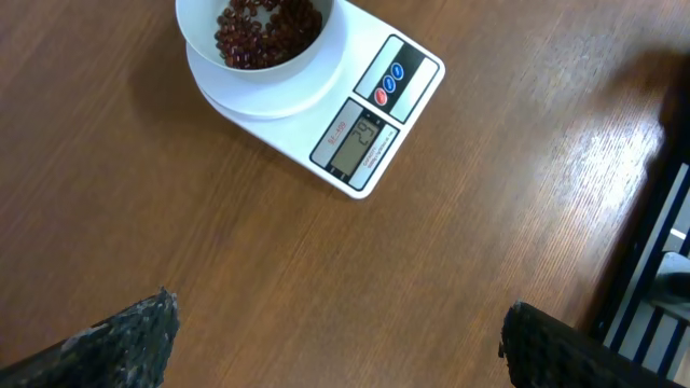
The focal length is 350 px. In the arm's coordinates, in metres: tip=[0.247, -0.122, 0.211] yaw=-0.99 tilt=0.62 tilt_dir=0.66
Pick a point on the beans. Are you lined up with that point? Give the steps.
Beans: pixel (258, 25)
Where the gripper would land, going straight down: (357, 270)
Gap right in the image ≈ -0.085 m
Gap up in the image ≈ 0.209 m
Image right, in the arm's axes = (cos(yaw), sin(yaw)) = (cos(-0.99), sin(-0.99)) = (0.549, -0.836)
Image up, in the arm's axes = (-sin(yaw), cos(yaw)) = (0.836, 0.549)
Move = gap right × image right + gap up × image up = -0.085 × (0.549, -0.836) + 0.209 × (0.836, 0.549) = (0.128, 0.186) m
Goal = tip + move = (0.247, -0.122) + (0.128, 0.186) = (0.375, 0.064) m
Length of the move = √(0.128² + 0.186²) = 0.226 m
Lined up (within 0.02 m)? 0.226 ≥ 0.02, so no
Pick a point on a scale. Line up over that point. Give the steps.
Scale: pixel (372, 113)
Where the gripper would land, going straight down: (357, 270)
Gap right in the image ≈ 0.014 m
Gap up in the image ≈ 0.140 m
Image right, in the arm's axes = (cos(yaw), sin(yaw)) = (cos(-0.99), sin(-0.99)) = (0.549, -0.836)
Image up, in the arm's axes = (-sin(yaw), cos(yaw)) = (0.836, 0.549)
Move = gap right × image right + gap up × image up = 0.014 × (0.549, -0.836) + 0.140 × (0.836, 0.549) = (0.125, 0.065) m
Goal = tip + move = (0.247, -0.122) + (0.125, 0.065) = (0.372, -0.057) m
Length of the move = √(0.125² + 0.065²) = 0.141 m
Lined up before the move (within 0.02 m)? 0.141 ≥ 0.02, so no
